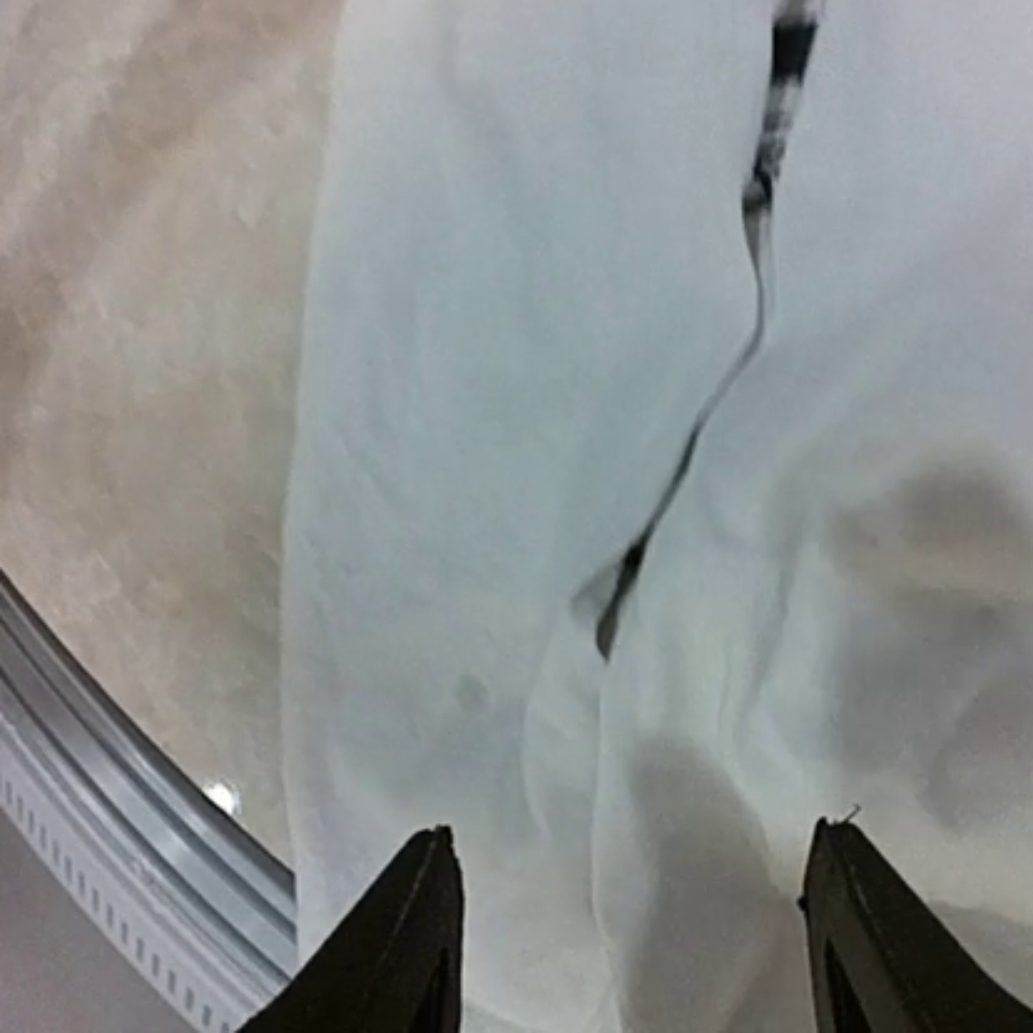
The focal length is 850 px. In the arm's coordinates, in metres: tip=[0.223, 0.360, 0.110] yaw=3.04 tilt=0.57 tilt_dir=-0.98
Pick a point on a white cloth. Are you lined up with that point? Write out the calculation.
White cloth: at (860, 628)
Spot straight below the gripper: (791, 666)
Error right in the picture ≈ 0.014 m
Error up in the picture ≈ 0.008 m
Picture right, in the arm's axes = (cos(yaw), sin(yaw)) = (cos(3.04), sin(3.04)) = (-0.995, 0.101)
Picture up, in the arm's axes = (-sin(yaw), cos(yaw)) = (-0.101, -0.995)
Move = error right × picture right + error up × picture up = 0.014 × (-0.995, 0.101) + 0.008 × (-0.101, -0.995) = (-0.015, -0.007) m
Goal = tip + move = (0.223, 0.360) + (-0.015, -0.007) = (0.208, 0.353) m
Distance to move = √((-0.015)² + (-0.007)²) = 0.017 m
Lined up (within 0.02 m)? 0.017 < 0.02, so yes
